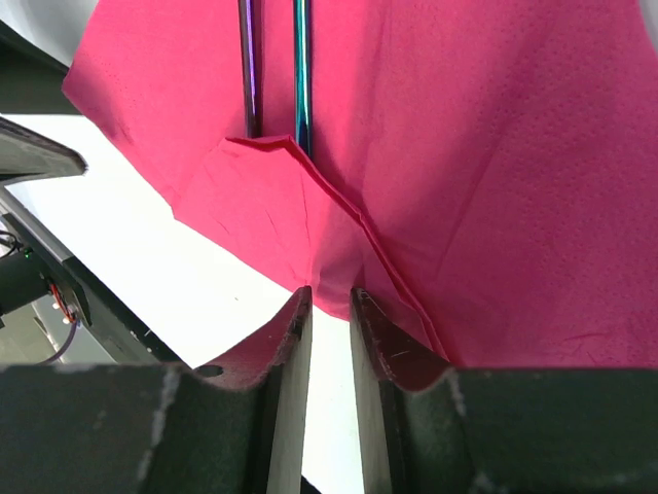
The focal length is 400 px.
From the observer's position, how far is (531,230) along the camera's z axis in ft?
0.37

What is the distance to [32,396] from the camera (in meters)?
0.03

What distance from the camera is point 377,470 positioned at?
0.239 feet

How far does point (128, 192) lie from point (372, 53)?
0.21 meters

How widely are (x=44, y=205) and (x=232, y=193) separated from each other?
336mm

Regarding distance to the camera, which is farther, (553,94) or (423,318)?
(423,318)

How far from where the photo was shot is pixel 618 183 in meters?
0.09

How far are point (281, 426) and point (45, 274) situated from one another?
1.826ft

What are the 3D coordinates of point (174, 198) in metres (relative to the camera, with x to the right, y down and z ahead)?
(-0.083, -0.024, 0.213)

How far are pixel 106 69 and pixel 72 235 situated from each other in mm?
266

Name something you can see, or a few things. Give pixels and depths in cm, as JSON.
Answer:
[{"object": "teal handle", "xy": [301, 62], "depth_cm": 12.4}, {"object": "napkin", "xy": [483, 154], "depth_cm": 10.9}, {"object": "purple handle", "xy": [249, 62], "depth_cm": 13.8}]

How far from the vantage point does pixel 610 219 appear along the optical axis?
9.8cm

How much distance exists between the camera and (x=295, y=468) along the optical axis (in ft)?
0.30

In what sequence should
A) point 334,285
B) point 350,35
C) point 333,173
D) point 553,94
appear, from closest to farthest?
1. point 553,94
2. point 350,35
3. point 333,173
4. point 334,285

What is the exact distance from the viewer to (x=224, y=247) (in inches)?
8.09

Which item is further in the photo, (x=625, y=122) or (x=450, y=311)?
(x=450, y=311)

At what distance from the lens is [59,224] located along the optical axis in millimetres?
403

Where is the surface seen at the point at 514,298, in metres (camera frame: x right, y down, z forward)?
(0.057, 0.017, 0.125)
